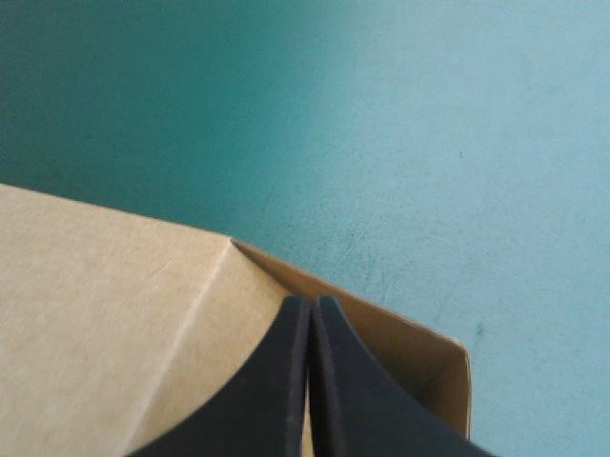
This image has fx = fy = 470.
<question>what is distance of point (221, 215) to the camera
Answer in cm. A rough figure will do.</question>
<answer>41 cm</answer>
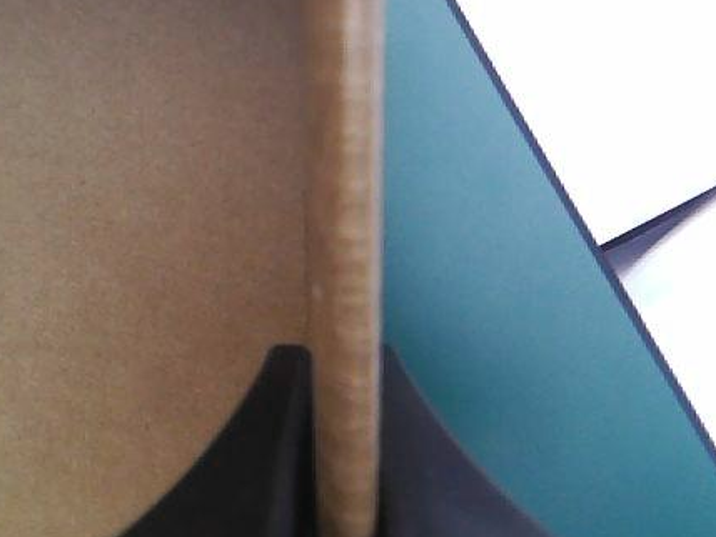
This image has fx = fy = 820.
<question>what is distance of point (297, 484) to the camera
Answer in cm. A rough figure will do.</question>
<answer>9 cm</answer>
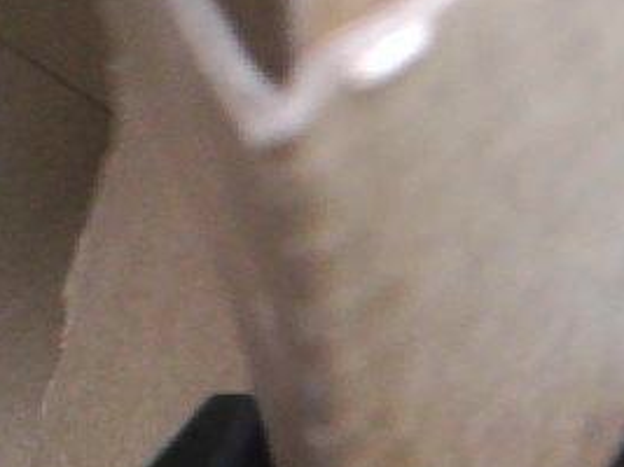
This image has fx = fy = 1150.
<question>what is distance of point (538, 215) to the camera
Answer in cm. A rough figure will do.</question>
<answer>8 cm</answer>
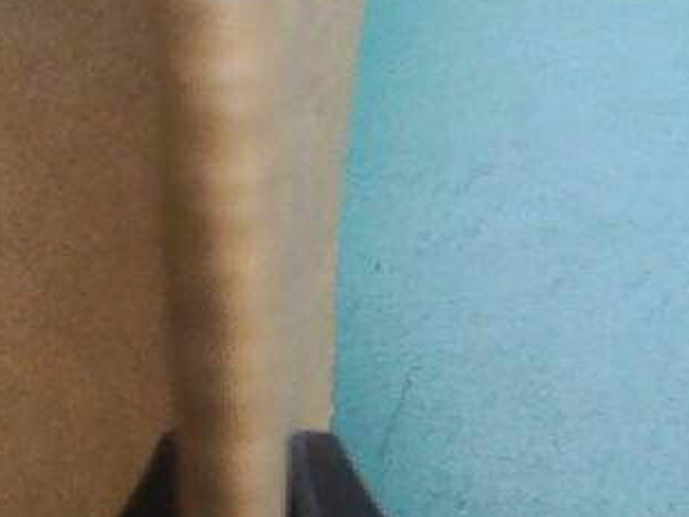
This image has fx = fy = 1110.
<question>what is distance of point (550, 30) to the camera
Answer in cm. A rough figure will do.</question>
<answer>40 cm</answer>
